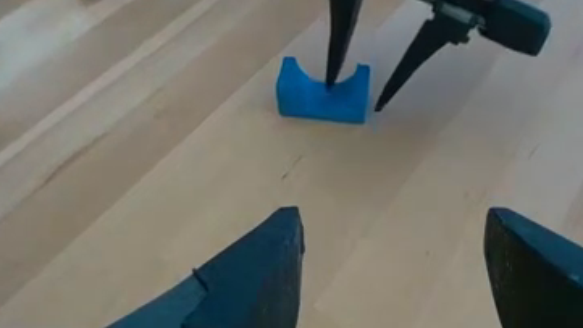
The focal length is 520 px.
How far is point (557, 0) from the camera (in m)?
0.45
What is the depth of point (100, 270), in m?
0.30
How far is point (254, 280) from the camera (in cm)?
7.3
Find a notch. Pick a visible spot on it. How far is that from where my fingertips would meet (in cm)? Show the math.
Where the fingertips would meet: pixel (387, 238), depth ≈ 11.0 cm
Notch: pixel (322, 92), depth ≈ 36.8 cm
Forward = object depth - fingertip depth = 36.8 - 11.0 = 25.8 cm
Right of the fingertips ≈ -2.2 cm
Down from the fingertips ≈ -5.7 cm
Total distance = sqrt(forward^2 + right^2 + down^2) = sqrt(25.8^2 + (-2.2)^2 + (-5.7)^2) = 26.5 cm
